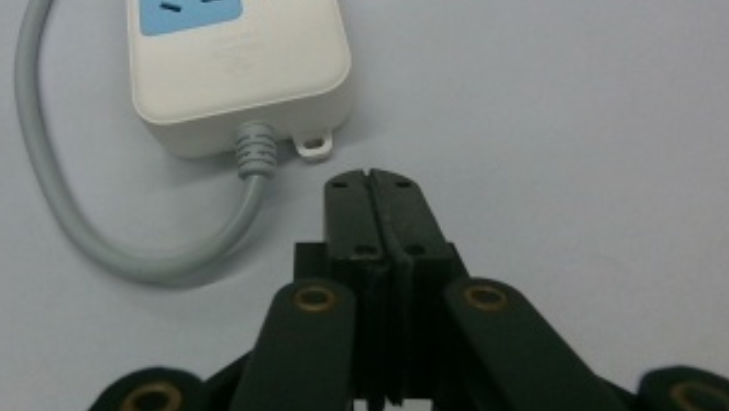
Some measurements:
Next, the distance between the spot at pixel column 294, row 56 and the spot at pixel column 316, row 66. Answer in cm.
0.8 centimeters
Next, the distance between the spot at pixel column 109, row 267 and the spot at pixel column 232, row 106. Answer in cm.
6.9 centimeters
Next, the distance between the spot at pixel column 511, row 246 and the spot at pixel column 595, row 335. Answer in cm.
3.6 centimeters
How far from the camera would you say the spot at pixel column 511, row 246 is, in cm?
17.4 centimeters
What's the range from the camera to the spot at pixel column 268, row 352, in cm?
6.2 centimeters
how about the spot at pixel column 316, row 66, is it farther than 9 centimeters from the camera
Yes
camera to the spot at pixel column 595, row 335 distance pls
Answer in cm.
16.6 centimeters
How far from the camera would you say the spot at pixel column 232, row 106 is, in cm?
15.6 centimeters
